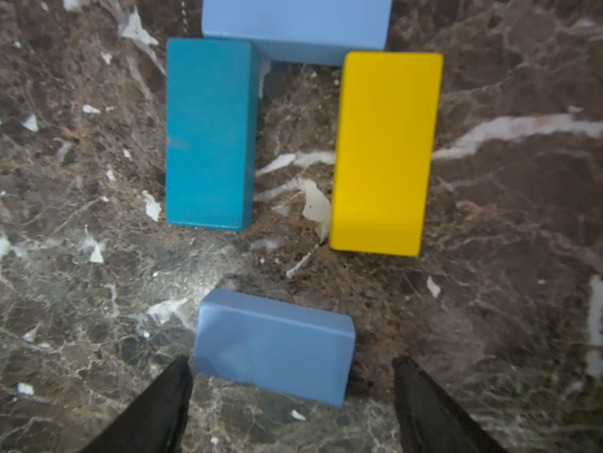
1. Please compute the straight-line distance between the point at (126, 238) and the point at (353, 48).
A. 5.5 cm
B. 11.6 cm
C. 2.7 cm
B.
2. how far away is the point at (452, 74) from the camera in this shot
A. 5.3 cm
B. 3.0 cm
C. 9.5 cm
C.
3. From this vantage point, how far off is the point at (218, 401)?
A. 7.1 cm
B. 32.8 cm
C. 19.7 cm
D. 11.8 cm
D.
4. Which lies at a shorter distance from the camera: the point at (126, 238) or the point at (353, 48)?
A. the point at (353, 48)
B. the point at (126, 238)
A.
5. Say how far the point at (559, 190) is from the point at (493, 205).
2.3 cm
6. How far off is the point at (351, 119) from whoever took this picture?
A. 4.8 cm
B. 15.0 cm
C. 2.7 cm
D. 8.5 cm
D.
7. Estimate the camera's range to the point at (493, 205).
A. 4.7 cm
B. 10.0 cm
B.
